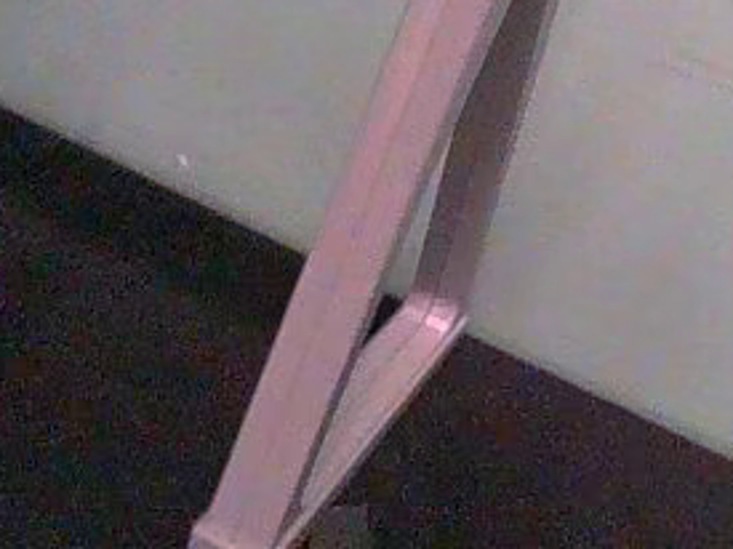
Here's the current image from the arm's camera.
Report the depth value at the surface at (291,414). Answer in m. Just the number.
0.299
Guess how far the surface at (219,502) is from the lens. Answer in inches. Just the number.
12.3
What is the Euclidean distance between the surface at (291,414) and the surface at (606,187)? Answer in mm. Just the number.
177
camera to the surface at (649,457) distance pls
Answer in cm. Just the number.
41.3
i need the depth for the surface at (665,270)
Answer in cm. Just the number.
41.5
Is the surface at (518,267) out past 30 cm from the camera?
yes
